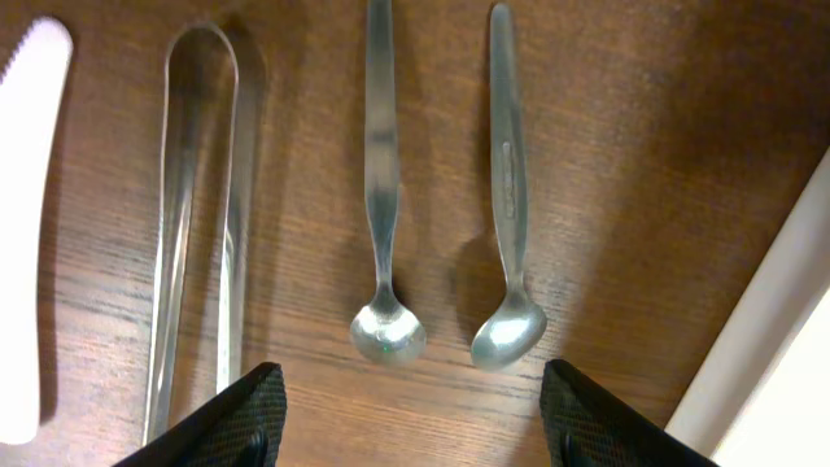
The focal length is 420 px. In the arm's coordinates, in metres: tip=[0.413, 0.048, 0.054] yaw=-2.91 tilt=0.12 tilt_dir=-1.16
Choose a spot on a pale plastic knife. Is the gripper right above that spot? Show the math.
Pale plastic knife: pixel (33, 77)
Spot straight below the gripper: (418, 268)
Gap right in the image ≈ -0.123 m
Gap up in the image ≈ 0.066 m
Image right, in the arm's axes = (cos(yaw), sin(yaw)) = (cos(-2.91), sin(-2.91)) = (-0.973, -0.230)
Image up, in the arm's axes = (-sin(yaw), cos(yaw)) = (0.230, -0.973)
Move = gap right × image right + gap up × image up = -0.123 × (-0.973, -0.230) + 0.066 × (0.230, -0.973) = (0.135, -0.036) m
New position = tip + move = (0.413, 0.048) + (0.135, -0.036) = (0.548, 0.012) m
Distance to move = √(0.135² + (-0.036)²) = 0.140 m
Lined up (within 0.02 m)? 0.140 ≥ 0.02, so no
